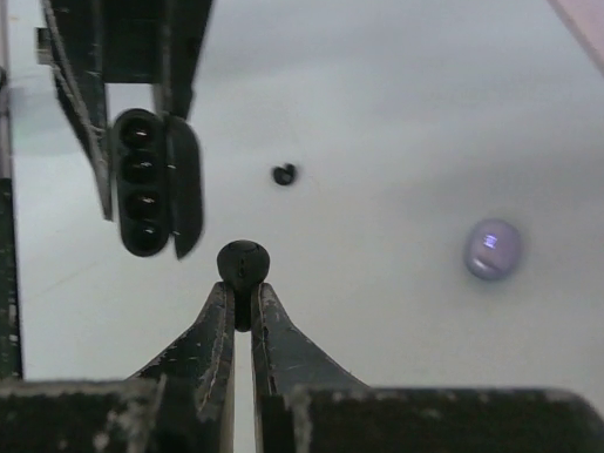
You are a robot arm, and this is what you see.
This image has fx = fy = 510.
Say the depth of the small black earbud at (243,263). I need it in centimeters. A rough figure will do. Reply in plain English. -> From the viewpoint of this photo, the small black earbud at (243,263) is 14 cm away.
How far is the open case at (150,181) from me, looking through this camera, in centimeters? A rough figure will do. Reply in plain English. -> From the lens, the open case at (150,181) is about 22 cm away.
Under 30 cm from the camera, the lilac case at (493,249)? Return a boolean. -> False
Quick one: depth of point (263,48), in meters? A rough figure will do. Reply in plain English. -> Point (263,48) is at a depth of 0.62 m.
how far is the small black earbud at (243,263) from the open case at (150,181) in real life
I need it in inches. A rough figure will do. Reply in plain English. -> The direct distance between the open case at (150,181) and the small black earbud at (243,263) works out to 4 in.
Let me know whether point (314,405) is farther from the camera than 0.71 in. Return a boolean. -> True
